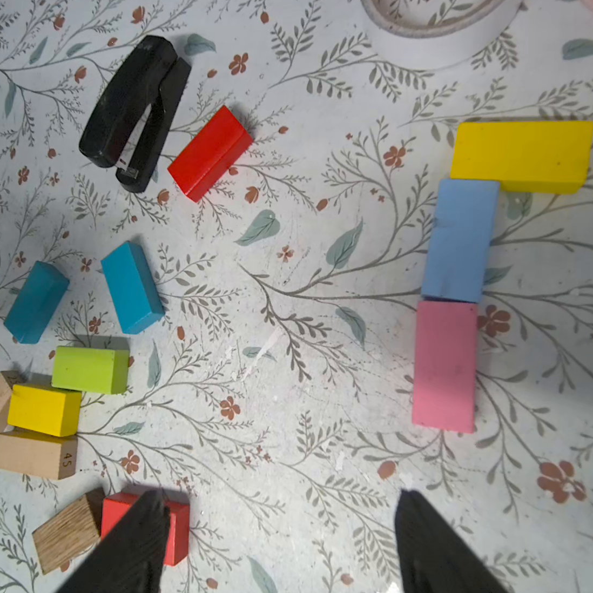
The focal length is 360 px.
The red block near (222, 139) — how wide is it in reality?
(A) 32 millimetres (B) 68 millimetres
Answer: (A) 32 millimetres
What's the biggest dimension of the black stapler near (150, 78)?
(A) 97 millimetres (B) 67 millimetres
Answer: (A) 97 millimetres
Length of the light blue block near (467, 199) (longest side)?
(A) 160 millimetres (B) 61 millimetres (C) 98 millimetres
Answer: (B) 61 millimetres
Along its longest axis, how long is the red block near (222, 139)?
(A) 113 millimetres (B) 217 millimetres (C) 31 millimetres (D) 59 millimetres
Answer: (D) 59 millimetres
